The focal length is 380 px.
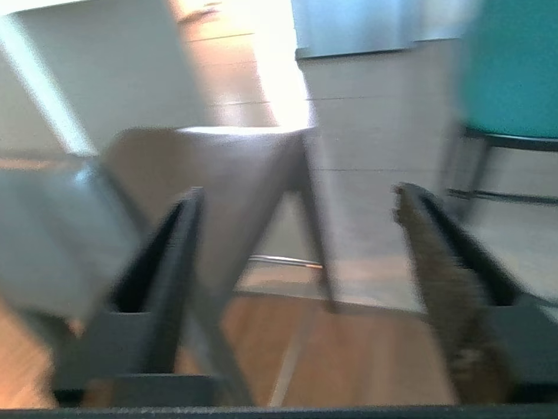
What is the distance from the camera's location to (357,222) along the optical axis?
1234 millimetres

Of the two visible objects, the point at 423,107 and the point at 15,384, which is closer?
the point at 15,384

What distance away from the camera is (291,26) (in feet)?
7.097

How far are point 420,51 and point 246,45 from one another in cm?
120.0

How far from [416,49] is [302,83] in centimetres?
66.6

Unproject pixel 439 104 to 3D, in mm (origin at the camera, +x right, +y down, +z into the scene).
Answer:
(700, -456, 1643)

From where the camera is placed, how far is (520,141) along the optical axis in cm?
53.1

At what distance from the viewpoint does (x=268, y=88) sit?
82.17 inches

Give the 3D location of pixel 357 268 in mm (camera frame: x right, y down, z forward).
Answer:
(229, 172, 1098)

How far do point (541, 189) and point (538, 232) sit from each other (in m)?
0.204

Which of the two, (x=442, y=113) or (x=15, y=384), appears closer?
(x=15, y=384)

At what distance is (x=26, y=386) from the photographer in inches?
40.61

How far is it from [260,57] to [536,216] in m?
1.872

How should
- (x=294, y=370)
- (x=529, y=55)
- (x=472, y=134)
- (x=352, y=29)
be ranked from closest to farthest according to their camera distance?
(x=529, y=55)
(x=472, y=134)
(x=294, y=370)
(x=352, y=29)

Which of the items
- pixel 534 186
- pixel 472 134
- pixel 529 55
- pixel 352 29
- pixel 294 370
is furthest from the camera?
pixel 352 29

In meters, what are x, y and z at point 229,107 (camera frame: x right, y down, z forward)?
(-0.267, -0.545, 2.008)

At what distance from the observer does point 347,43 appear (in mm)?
2135

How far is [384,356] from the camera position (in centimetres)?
89.8

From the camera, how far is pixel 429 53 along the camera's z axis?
6.592 ft

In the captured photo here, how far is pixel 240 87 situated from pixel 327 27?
1.942ft

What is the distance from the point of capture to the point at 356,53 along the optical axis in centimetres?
217.4

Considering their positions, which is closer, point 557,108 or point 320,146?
point 557,108

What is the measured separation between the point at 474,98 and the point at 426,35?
1.841m
